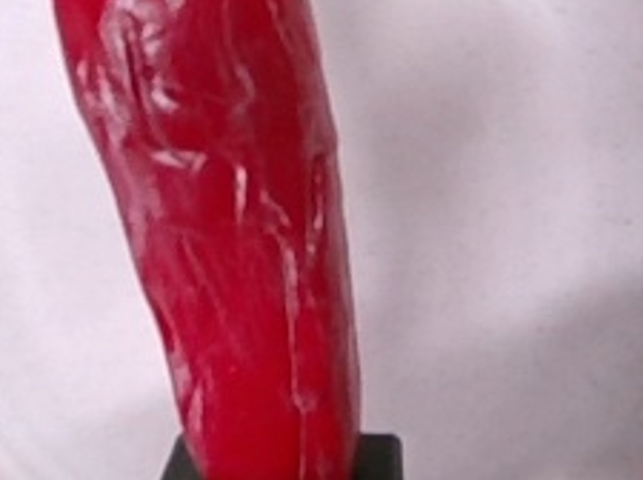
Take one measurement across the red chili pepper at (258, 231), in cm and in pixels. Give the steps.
Physical size ≈ 2.6 cm
Opposite edges: (133, 255), (340, 216)
Apparent size = √((340 − 133)² + (255 − 216)²) = 211 px
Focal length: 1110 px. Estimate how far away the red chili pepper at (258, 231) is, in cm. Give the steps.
Depth = focal length × physical size ÷ apparent size = 1110 × 2.6 ÷ 211 = 13.7 cm
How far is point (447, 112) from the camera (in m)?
0.195
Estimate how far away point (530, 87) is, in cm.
19.1
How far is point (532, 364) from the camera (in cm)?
19.5
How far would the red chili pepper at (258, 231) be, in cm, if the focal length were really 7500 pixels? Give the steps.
Depth = focal length × physical size ÷ apparent size = 7500 × 2.6 ÷ 211 = 92.4 cm
